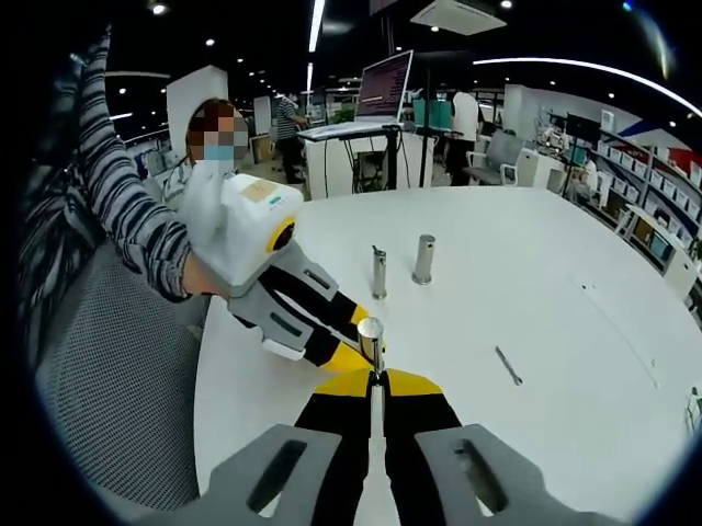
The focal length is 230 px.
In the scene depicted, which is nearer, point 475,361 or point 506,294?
point 475,361

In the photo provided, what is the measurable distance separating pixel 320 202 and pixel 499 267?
0.416 metres

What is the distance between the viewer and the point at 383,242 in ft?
1.261

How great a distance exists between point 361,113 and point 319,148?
1.320m

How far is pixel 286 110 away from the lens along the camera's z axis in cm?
251.4

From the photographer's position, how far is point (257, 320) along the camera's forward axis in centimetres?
14.6

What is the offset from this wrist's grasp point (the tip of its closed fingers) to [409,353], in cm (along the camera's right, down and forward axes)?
(4.1, 2.3, 9.4)

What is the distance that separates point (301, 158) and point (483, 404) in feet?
11.992

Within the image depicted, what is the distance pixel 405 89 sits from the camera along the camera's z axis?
484 mm

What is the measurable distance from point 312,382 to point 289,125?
348.0 centimetres

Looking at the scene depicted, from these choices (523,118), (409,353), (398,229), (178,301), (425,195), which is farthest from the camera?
(523,118)

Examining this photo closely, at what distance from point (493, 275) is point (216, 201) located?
1.135 ft

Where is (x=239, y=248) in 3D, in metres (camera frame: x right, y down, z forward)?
(-0.070, -0.012, 0.117)

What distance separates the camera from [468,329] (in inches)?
9.38

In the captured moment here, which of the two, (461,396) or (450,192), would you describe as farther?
(450,192)

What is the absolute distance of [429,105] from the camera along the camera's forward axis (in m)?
1.401

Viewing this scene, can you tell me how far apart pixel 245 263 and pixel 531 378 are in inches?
10.86

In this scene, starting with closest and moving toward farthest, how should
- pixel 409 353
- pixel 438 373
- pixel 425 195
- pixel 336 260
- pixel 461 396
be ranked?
pixel 461 396
pixel 438 373
pixel 409 353
pixel 336 260
pixel 425 195

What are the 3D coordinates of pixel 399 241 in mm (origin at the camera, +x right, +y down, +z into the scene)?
(58, -46, 386)

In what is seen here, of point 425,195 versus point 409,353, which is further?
point 425,195

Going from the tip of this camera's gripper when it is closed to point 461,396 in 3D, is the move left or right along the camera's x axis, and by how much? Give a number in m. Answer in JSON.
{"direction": "right", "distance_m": 0.084}

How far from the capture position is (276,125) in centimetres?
270.1

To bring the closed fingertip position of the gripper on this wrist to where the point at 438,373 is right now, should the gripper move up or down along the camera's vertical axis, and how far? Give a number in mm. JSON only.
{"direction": "down", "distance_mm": 38}

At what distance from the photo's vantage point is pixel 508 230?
428 millimetres

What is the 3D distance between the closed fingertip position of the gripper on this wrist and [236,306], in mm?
100

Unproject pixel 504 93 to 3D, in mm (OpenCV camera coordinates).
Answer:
(3612, -4561, 3905)

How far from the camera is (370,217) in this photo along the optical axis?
461 mm
